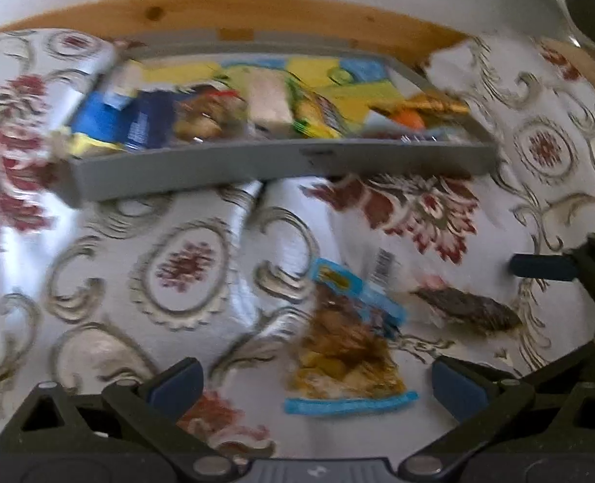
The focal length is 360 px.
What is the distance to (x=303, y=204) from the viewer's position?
0.799 ft

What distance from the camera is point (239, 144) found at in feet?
0.74

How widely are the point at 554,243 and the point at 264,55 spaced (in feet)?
1.30

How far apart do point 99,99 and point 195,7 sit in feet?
0.66

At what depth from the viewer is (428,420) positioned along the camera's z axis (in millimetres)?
169

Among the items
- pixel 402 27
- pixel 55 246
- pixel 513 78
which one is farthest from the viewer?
pixel 402 27

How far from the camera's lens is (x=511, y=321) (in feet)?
0.71

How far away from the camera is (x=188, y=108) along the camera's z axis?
29.4 centimetres

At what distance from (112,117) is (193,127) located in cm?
8.7

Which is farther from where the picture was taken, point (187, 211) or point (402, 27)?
point (402, 27)

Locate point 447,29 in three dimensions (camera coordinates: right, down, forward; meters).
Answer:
(0.225, -0.338, 0.456)

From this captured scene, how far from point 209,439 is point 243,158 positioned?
173 millimetres

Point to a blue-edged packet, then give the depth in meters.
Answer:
(347, 348), 0.191 meters

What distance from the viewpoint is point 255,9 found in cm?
39.3

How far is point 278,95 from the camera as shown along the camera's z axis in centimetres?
29.3

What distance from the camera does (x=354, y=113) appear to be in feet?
1.17

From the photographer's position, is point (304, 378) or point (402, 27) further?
point (402, 27)

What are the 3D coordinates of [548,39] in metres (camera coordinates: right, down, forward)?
(0.478, -0.416, 0.494)

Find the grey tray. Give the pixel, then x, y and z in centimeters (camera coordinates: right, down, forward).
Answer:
(277, 165), at (-1.4, -5.3, 24.7)
